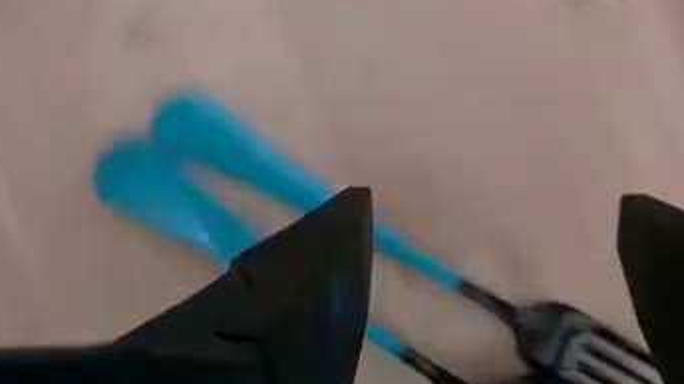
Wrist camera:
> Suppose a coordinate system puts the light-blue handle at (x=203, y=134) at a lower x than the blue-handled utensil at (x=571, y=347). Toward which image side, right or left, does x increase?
right
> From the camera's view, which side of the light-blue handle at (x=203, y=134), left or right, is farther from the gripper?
left
